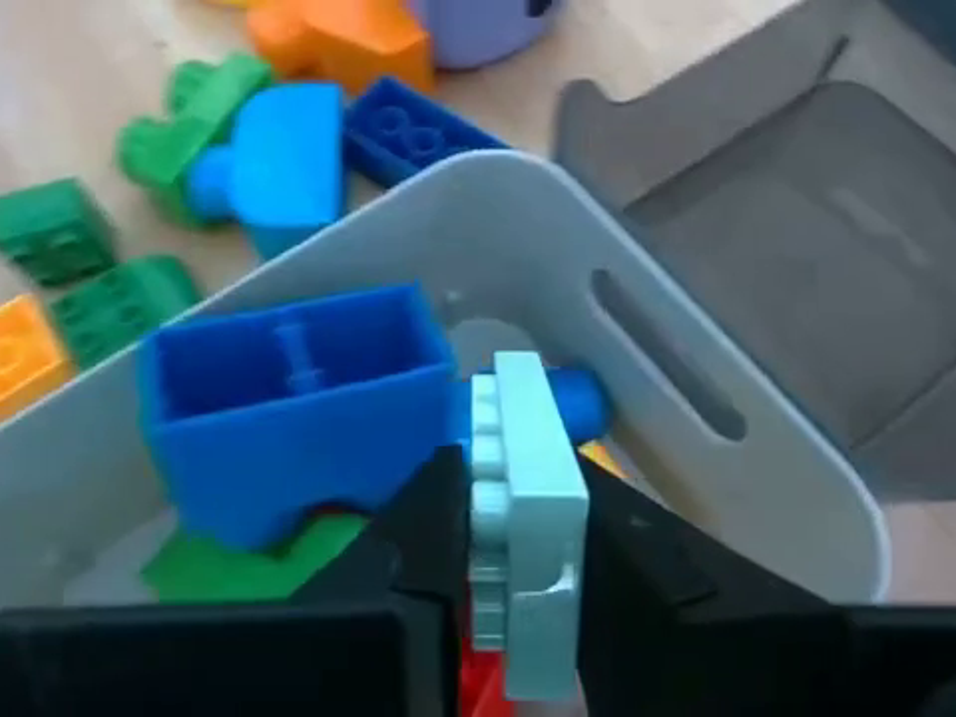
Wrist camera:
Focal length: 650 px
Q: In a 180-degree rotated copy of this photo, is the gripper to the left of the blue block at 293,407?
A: yes
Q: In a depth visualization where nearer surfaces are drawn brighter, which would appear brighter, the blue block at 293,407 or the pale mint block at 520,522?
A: the pale mint block
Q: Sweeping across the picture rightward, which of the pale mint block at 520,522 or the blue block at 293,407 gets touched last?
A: the pale mint block
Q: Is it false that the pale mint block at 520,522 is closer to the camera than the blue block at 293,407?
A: no
